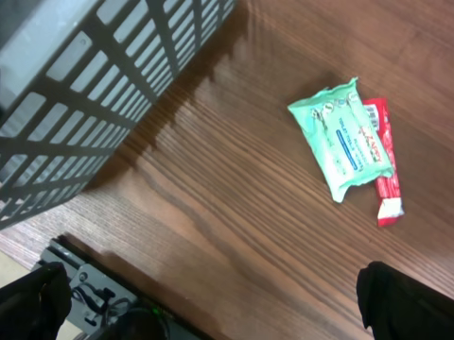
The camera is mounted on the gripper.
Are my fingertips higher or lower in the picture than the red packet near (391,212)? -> The fingertips are lower in the picture.
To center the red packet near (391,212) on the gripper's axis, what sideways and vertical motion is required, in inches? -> The gripper should go 7.9 inches to the right and 5.0 inches down.
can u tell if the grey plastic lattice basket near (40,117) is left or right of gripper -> I'd say left.
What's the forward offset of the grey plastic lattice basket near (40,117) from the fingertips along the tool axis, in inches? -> About 3.2 inches, forward only.
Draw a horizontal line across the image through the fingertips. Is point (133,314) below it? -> Yes.
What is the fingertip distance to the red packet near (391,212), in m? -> 0.329 meters.
